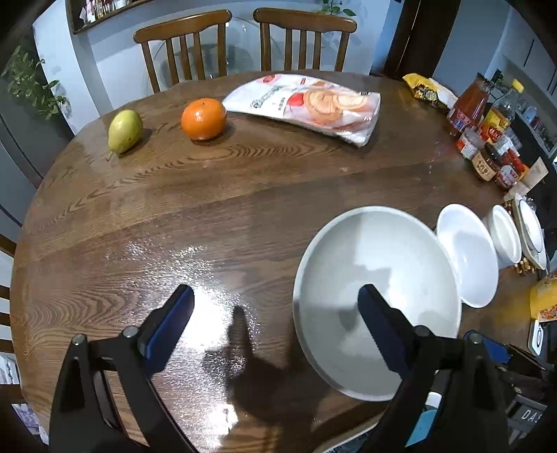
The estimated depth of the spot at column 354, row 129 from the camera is 23.7 cm.
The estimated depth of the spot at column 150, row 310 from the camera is 16.1 cm.
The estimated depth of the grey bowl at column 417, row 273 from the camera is 16.3 cm.
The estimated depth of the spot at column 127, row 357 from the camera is 5.1 cm.
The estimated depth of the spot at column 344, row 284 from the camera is 17.5 cm.
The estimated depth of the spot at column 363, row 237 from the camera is 16.8 cm.
